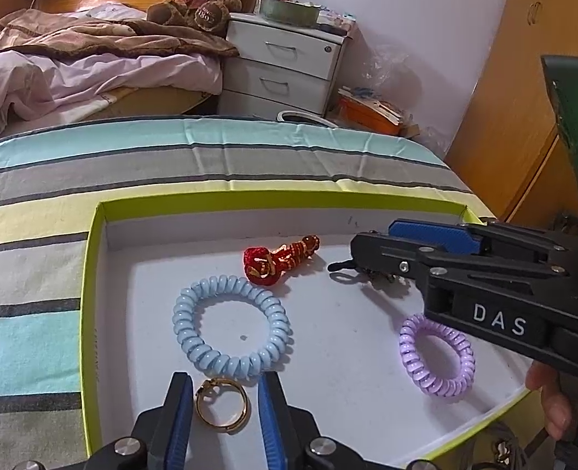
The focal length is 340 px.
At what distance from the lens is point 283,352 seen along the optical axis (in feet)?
0.486

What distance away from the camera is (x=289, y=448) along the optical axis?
7.2 cm

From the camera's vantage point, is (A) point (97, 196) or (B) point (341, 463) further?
(A) point (97, 196)

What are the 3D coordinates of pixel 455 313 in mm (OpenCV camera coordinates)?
(57, 24, 102)

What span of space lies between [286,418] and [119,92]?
851 mm

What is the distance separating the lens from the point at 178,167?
0.815 ft

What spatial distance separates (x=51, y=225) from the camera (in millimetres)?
172

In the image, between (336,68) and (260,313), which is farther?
(336,68)

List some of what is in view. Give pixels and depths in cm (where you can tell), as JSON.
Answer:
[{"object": "blue coil band", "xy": [230, 326]}, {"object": "purple coil band", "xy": [436, 354]}, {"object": "gold ring", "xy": [221, 403]}, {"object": "red knotted charm", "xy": [279, 258], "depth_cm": 18.4}]

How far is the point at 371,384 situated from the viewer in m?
0.148

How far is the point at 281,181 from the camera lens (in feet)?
0.881

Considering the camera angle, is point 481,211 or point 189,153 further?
point 481,211

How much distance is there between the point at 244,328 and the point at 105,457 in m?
0.098

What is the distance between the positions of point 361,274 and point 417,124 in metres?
1.541

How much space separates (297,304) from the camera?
0.564ft

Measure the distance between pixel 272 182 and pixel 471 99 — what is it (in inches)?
60.30

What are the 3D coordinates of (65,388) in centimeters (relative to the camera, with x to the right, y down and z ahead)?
(-9.1, 6.1, 10.5)

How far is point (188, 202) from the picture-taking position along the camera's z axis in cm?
17.4
